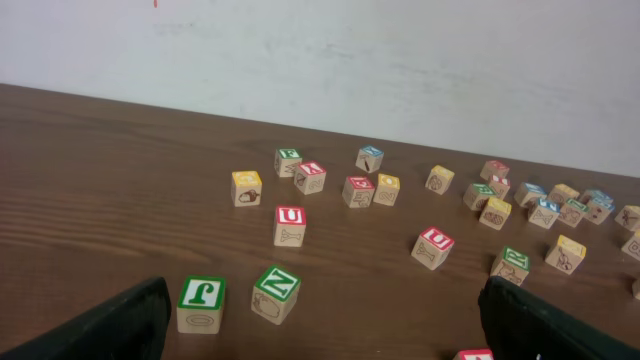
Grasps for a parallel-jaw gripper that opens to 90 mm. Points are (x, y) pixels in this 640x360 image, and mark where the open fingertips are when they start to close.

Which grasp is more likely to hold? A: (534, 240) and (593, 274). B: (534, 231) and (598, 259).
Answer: A

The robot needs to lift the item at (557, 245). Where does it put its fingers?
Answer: [[538, 248], [584, 271]]

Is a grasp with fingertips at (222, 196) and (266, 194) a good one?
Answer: Yes

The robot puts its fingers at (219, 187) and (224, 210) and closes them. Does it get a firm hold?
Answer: No

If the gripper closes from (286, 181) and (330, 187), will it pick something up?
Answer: Yes

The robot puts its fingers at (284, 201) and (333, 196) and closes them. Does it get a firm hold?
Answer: No

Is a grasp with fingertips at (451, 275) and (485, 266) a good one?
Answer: No

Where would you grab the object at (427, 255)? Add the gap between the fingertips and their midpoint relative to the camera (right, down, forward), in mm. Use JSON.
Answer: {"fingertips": [[403, 234], [463, 265]], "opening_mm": 73, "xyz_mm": [127, 79, 374]}

